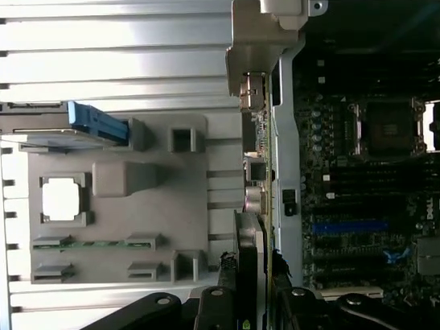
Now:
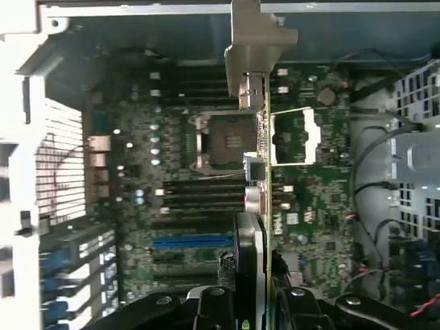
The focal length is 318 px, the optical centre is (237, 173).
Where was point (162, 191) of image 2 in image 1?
[328, 177]
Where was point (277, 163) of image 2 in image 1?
[435, 150]
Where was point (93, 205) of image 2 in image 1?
hidden
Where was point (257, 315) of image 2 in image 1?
moved
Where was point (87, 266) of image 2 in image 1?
hidden
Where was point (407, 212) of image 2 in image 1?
out of view
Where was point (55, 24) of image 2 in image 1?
[317, 7]
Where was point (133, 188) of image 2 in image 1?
hidden
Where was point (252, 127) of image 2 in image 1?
[408, 115]
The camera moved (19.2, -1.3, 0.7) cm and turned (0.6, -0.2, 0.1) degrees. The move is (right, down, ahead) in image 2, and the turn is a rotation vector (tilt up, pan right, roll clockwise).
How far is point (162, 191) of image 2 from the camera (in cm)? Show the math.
In image 1: (328, 177)
Lens distortion: small
Corrected for the turn = (328, 177) rotated by (-0.6, 0.2, -0.1) degrees = (329, 180)
Parallax in x = 329 - 162 = 167 px
Pixels from centre = 329 - 237 = 92 px
Depth = (focal length × move right - pixels from centre × move ahead) / parallax = (318 × 19.2 - 92 × 0.7) / 167 = (6105.6 - 64.4) / 167 = 6041.2 / 167 = 36.2 cm
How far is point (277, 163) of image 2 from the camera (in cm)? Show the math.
In image 1: (435, 150)
Lens distortion: small
Corrected for the turn = (435, 150) rotated by (-0.6, 0.2, -0.1) degrees = (436, 153)
Parallax in x = 436 - 277 = 159 px
Pixels from centre = 436 - 237 = 199 px
Depth = (focal length × move right - pixels from centre × move ahead) / parallax = (318 × 19.2 - 199 × 0.7) / 159 = (6105.6 - 139.3) / 159 = 5966.3 / 159 = 37.5 cm
